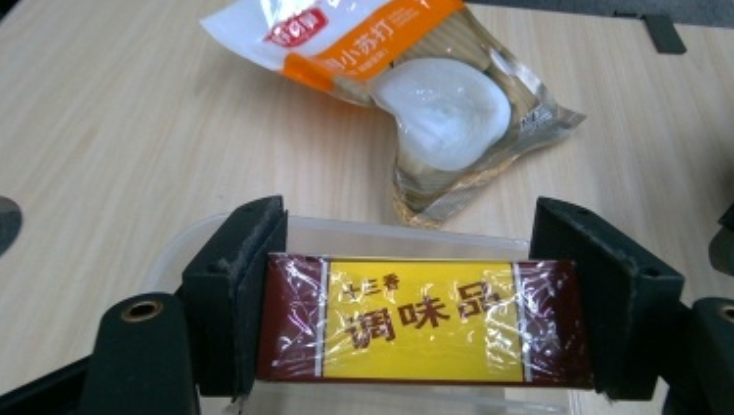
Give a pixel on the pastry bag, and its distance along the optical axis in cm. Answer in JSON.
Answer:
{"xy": [398, 73], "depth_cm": 26.4}

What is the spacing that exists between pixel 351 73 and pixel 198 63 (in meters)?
0.12

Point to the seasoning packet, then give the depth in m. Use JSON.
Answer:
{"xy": [423, 320], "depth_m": 0.076}

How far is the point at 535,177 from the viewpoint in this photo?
0.26m

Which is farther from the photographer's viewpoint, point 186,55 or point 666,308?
point 186,55

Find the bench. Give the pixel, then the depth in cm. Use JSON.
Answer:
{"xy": [104, 132], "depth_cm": 27.5}

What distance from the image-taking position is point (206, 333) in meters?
0.07

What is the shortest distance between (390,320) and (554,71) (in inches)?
11.72

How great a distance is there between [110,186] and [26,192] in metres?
0.05

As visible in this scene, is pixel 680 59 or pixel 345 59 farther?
pixel 680 59

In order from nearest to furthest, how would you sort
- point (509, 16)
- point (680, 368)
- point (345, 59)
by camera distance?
point (680, 368)
point (345, 59)
point (509, 16)

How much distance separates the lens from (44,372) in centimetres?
20.1

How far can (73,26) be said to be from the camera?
1.079 feet

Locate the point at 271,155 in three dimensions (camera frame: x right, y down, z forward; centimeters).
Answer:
(-6.0, -3.3, 26.7)

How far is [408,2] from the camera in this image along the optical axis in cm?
28.8

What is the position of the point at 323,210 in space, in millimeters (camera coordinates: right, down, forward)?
(-25, 2, 249)

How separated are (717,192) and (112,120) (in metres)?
0.39

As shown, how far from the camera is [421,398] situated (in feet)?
0.65

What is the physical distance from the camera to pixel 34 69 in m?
0.30

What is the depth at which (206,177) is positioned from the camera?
259mm
